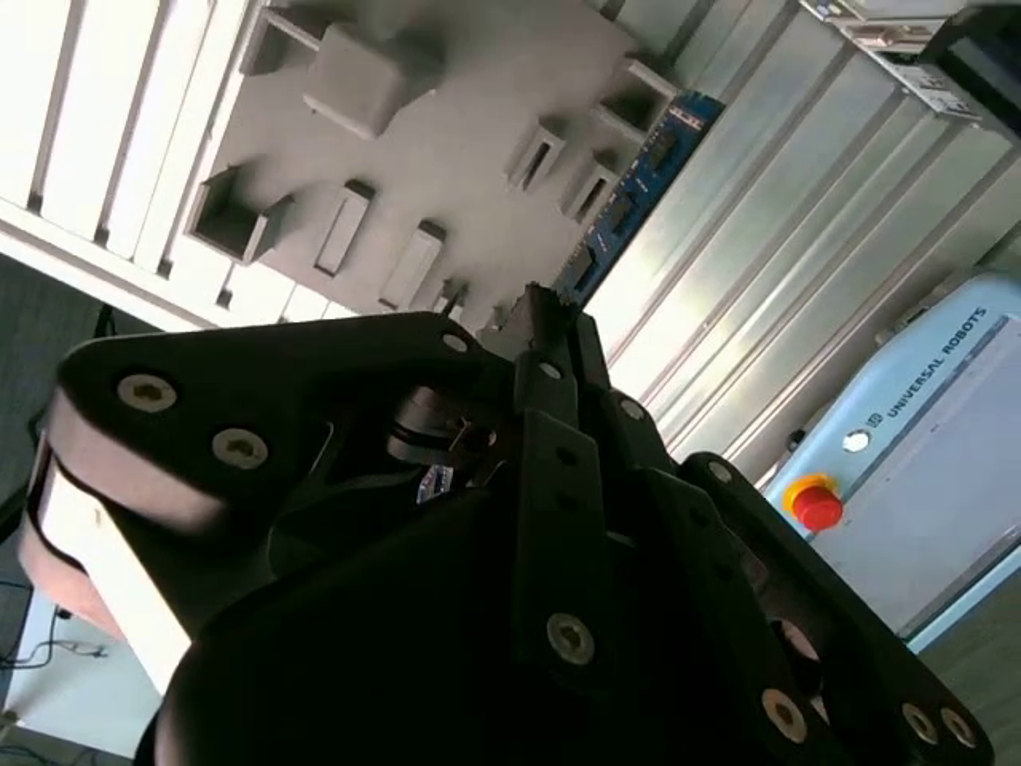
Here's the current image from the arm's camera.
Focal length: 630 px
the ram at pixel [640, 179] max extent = 5.8 centimeters
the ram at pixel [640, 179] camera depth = 15.6 centimeters
